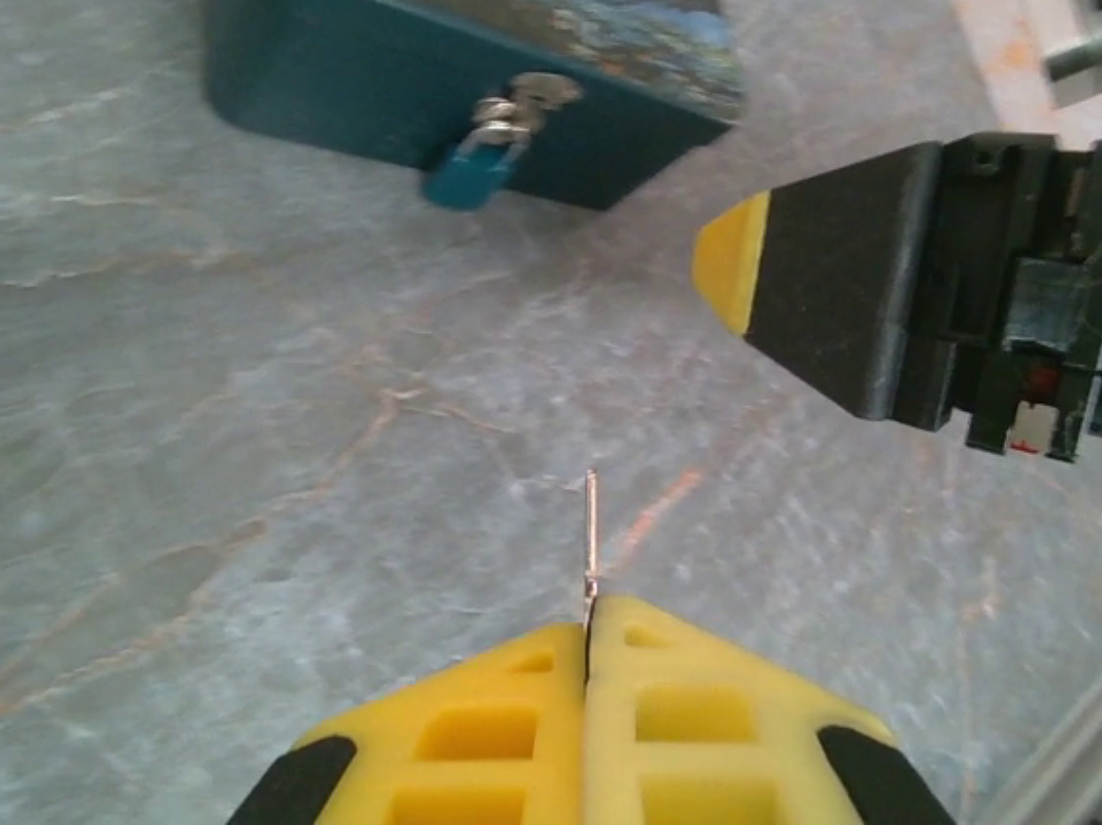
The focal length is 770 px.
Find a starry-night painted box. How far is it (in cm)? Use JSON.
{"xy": [373, 10], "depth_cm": 19.6}
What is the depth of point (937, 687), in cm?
37.1
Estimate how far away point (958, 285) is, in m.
0.160
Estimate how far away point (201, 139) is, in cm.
23.1
